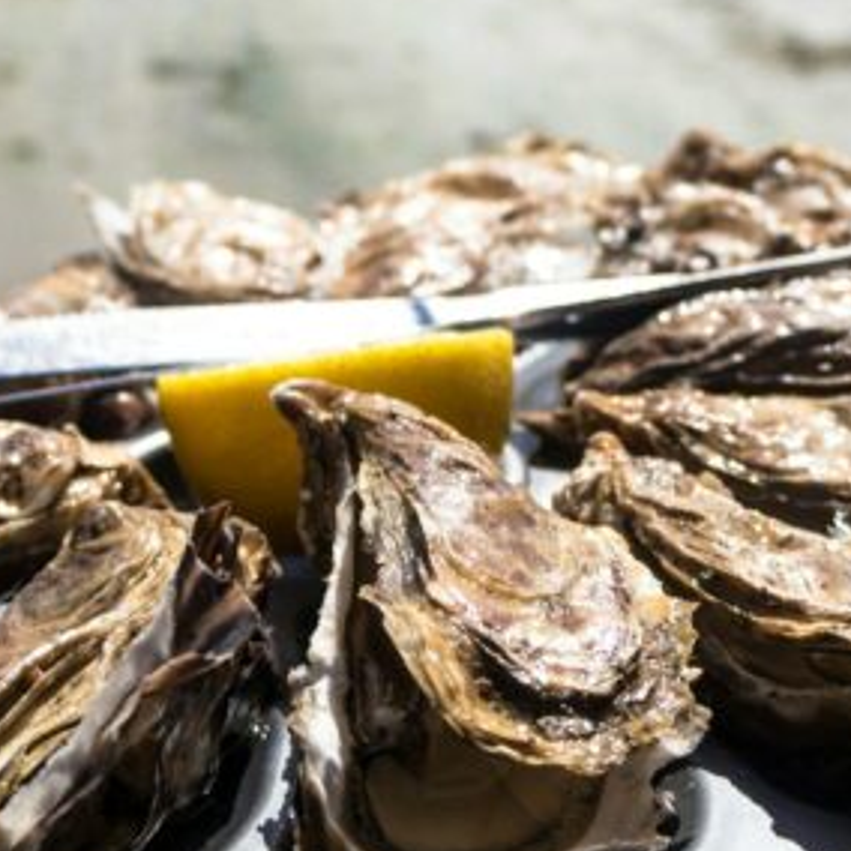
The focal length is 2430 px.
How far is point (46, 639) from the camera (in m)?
0.357
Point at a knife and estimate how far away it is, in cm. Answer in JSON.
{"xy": [256, 325], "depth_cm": 42.3}
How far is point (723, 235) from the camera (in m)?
0.477
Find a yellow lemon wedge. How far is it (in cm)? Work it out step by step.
Location: (268, 441)
Opposite edges: (175, 453), (513, 364)
Apparent span = sqrt((513 - 175)^2 + (453 - 364)^2) = 350 px
Real span ≈ 5.7 cm
Distance = focal length * real span / apparent span = 2430 * 5.7 / 350 = 39.6 cm
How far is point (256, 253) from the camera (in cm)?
47.7
